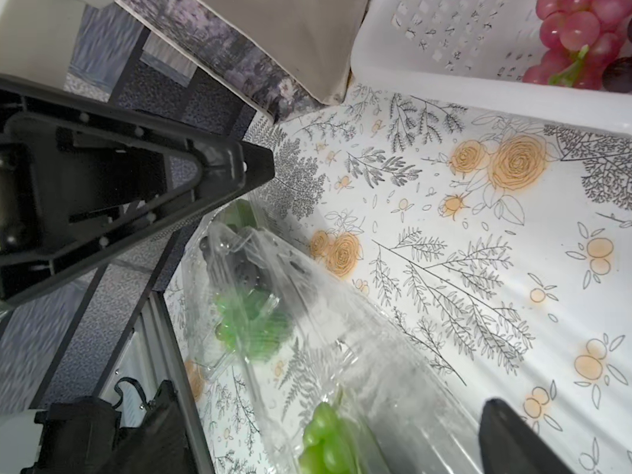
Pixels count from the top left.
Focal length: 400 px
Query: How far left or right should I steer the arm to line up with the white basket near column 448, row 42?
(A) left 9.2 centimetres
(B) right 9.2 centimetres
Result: (B)
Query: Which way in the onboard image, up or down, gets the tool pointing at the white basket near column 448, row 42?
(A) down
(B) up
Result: (B)
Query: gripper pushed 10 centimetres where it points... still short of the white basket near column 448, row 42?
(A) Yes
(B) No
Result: (A)
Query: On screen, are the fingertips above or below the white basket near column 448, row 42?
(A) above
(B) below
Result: (B)
